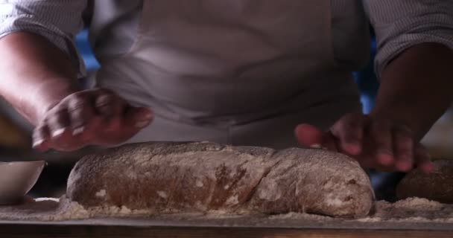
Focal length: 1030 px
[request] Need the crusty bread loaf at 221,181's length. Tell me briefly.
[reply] around 33.0 centimeters
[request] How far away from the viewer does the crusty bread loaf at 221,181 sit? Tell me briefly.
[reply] 113.1 centimeters.
